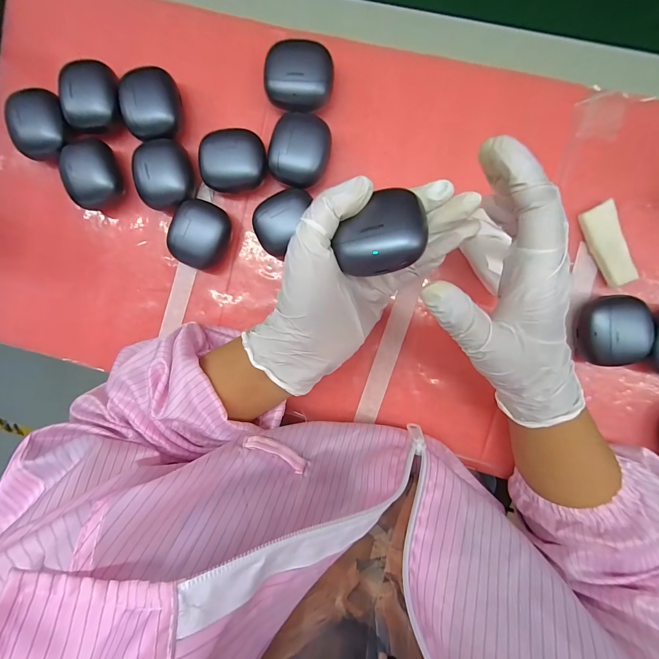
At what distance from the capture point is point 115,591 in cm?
13.1

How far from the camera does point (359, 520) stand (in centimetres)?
16.7

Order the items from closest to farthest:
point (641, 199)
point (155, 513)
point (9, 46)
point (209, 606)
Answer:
point (209, 606)
point (155, 513)
point (641, 199)
point (9, 46)

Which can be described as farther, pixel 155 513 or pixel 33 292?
pixel 33 292

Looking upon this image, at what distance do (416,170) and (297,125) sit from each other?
4.21 inches

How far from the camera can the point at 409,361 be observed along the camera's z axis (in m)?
0.299

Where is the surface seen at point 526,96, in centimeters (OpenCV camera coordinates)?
(16.5, -19.4, 27.0)

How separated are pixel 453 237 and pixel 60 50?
391 mm

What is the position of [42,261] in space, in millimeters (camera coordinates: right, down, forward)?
(-285, -68, 321)

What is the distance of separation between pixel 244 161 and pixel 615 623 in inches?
16.85

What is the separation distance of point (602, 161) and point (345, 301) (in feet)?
0.871

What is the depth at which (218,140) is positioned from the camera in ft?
0.881

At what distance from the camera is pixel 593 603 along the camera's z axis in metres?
0.227

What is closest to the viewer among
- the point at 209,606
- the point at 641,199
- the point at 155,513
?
the point at 209,606

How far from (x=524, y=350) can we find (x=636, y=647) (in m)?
0.198

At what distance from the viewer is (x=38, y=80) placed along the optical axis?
299 mm

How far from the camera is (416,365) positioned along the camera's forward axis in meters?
0.299

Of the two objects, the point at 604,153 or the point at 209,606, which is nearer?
the point at 209,606

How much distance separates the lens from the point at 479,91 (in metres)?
0.273

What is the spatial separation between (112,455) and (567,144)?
42.4 centimetres

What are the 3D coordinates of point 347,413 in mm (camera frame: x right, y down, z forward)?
(17, 80, 307)

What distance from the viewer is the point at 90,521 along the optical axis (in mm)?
146

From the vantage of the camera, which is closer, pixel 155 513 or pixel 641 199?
pixel 155 513
